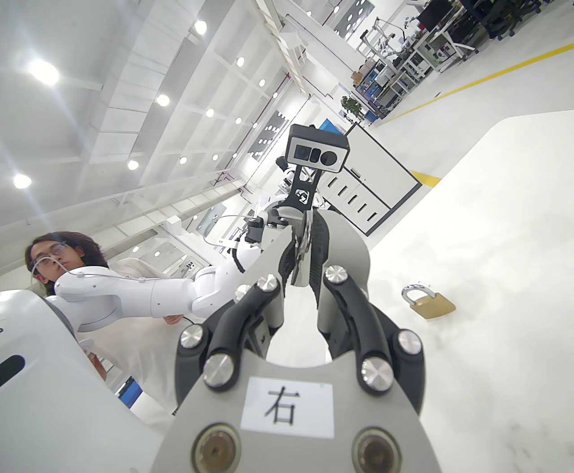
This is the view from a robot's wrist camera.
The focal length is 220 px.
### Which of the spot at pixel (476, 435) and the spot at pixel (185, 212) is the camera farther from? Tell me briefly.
That would be the spot at pixel (185, 212).

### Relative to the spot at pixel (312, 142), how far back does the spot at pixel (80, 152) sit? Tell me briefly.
The spot at pixel (80, 152) is 98.1 in farther back.

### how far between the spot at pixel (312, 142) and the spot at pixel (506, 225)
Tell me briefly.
I'd say 10.5 in.

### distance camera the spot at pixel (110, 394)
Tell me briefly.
It's roughly 13.4 in from the lens.

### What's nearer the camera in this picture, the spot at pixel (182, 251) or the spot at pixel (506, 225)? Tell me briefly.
The spot at pixel (506, 225).

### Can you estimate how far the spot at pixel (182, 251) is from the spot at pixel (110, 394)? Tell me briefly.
I get 193.0 in.

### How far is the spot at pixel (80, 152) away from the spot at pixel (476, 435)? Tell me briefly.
~162.2 in

